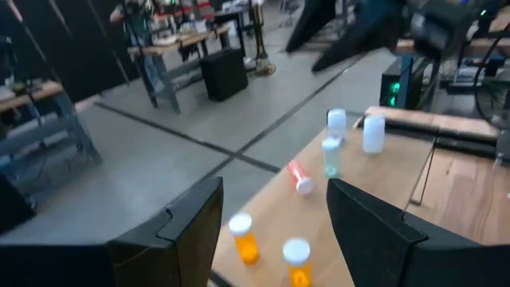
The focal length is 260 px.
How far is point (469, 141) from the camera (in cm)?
63.2
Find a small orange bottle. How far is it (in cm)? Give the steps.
Pixel: (240, 223)
Edges: (235, 240), (254, 236)
Span in the image = √((254 - 235)² + (240 - 236)²) = 19 px
True span ≈ 2.1 cm
Distance = focal length × true span / span in the image = 260 × 2.1 / 19 = 28.7 cm
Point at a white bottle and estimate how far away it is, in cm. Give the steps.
Pixel: (374, 124)
Edges: (373, 115), (373, 153)
Span in the image = 153 - 115 = 38 px
True span ≈ 6.6 cm
Distance = focal length × true span / span in the image = 260 × 6.6 / 38 = 45.2 cm
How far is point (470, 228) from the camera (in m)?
0.46
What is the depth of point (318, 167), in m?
0.45
